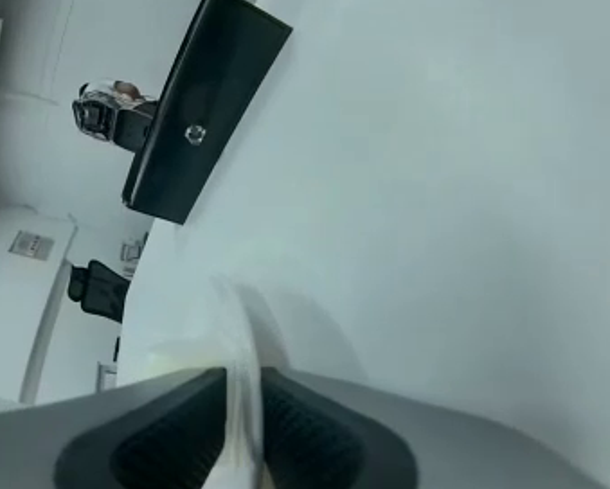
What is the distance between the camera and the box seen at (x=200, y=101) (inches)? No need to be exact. roughly 8 inches
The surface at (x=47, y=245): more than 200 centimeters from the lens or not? yes
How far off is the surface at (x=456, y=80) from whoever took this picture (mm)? roughly 81 millimeters
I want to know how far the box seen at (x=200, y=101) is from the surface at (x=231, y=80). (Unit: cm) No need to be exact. roughly 3 centimeters
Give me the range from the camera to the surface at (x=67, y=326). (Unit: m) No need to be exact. roughly 2.19 meters
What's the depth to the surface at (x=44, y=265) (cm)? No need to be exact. roughly 232 centimeters
